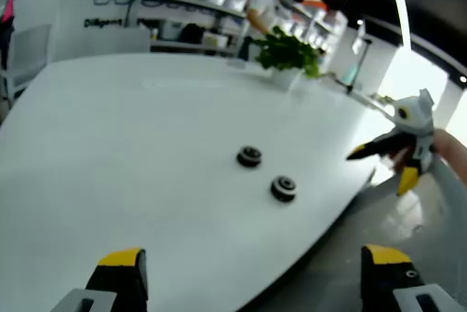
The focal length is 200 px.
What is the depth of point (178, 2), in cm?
164.0
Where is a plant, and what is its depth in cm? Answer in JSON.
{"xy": [284, 52], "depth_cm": 82.3}
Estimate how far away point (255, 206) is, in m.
0.274
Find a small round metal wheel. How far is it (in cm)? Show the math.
Pixel: (282, 185)
Opposite edges: (283, 176), (283, 201)
Span in the image = 201 - 176 = 25 px
Real span ≈ 3.9 cm
Distance from the camera = focal length * real span / span in the image = 200 * 3.9 / 25 = 31.2 cm
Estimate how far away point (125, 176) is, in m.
0.237
